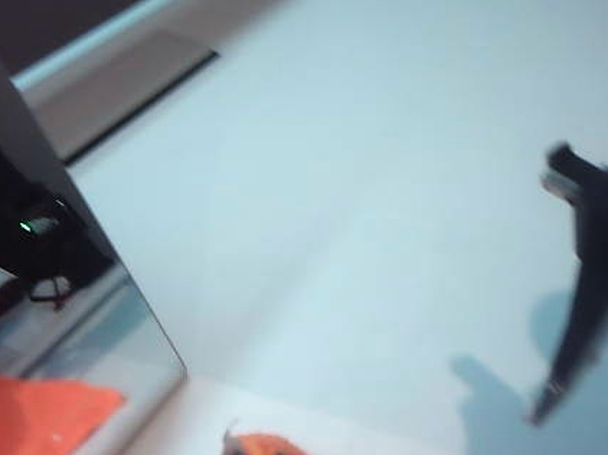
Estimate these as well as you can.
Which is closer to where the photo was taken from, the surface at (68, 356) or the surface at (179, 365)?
The surface at (68, 356) is nearer.
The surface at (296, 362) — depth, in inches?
The depth is 17 in.
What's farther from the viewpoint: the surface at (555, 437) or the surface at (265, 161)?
The surface at (265, 161), it's more distant.
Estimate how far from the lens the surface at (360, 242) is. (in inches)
The camera is 21 in from the surface at (360, 242).
